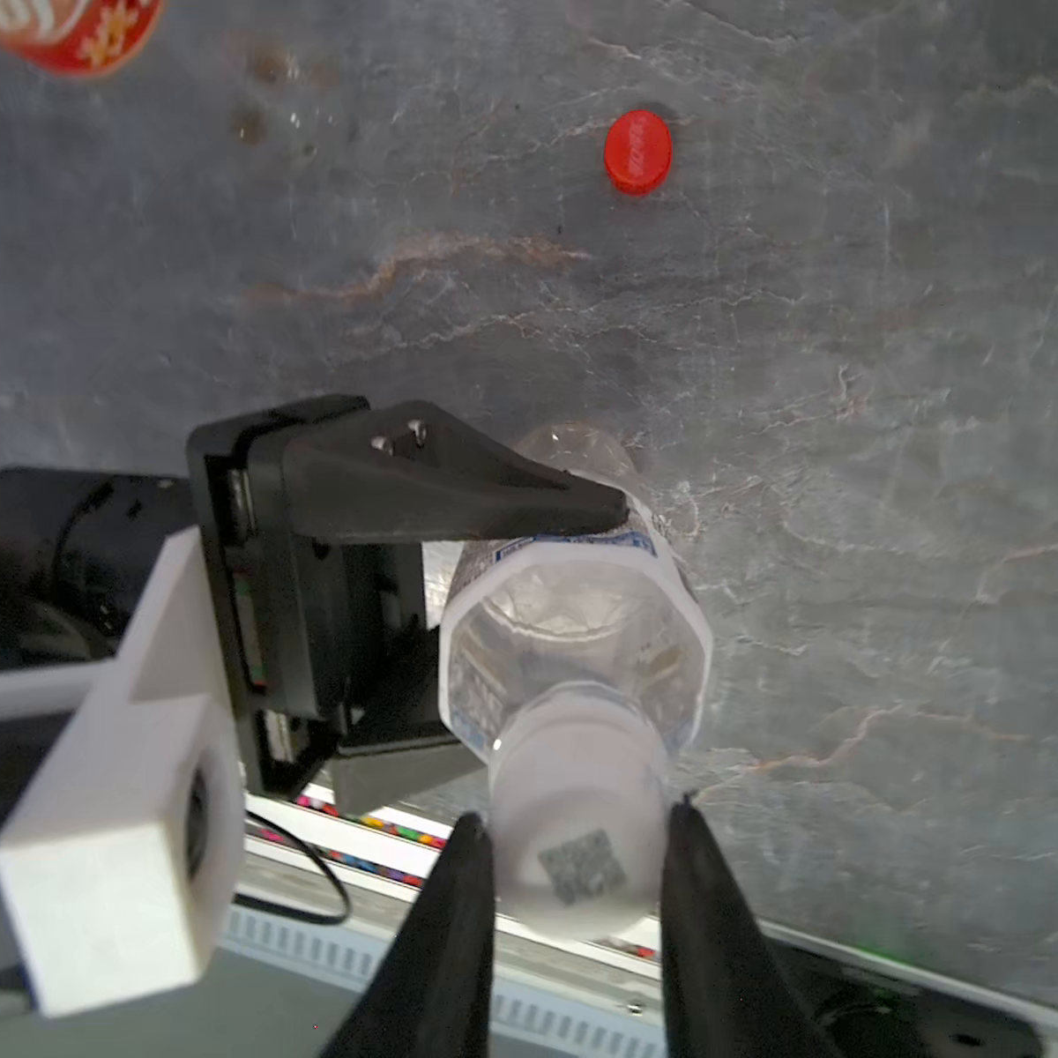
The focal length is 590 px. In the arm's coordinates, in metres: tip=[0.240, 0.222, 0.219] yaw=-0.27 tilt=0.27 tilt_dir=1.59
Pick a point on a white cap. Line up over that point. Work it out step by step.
White cap: at (579, 852)
Going straight down, the gripper lands at: (573, 852)
Error right in the image: about 0.001 m
Error up in the image: about 0.007 m
Image right, in the arm's axes = (cos(yaw), sin(yaw)) = (cos(-0.27), sin(-0.27)) = (0.964, -0.267)
Image up, in the arm's axes = (-sin(yaw), cos(yaw)) = (0.267, 0.964)
Move = error right * image right + error up * image up = 0.001 * (0.964, -0.267) + 0.007 * (0.267, 0.964) = (0.003, 0.006) m
Goal = tip + move = (0.240, 0.222) + (0.003, 0.006) = (0.243, 0.228) m
Length of the move = sqrt(0.003^2 + 0.006^2) = 0.007 m
Lined up before the move (within 0.02 m)? 0.007 < 0.02, so yes
